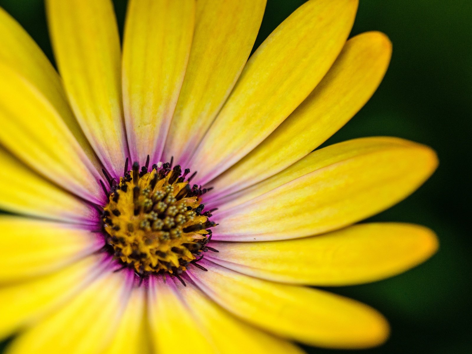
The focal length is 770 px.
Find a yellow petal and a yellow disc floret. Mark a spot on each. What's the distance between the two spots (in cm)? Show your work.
Yellow petal: at (332, 255), depth ≈ 7.7 cm
Yellow disc floret: at (156, 220), depth ≈ 8.3 cm
Gap in the image plane ≈ 1.8 cm
Depth gap = 8.3 - 7.7 = 0.6 cm
Straight-line distance = √(gap in the image plane² + depth gap²) = √(1.8² + 0.6²) = 1.9 cm
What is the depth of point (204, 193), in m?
0.089
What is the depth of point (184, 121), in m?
0.087
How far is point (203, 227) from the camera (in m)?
0.086
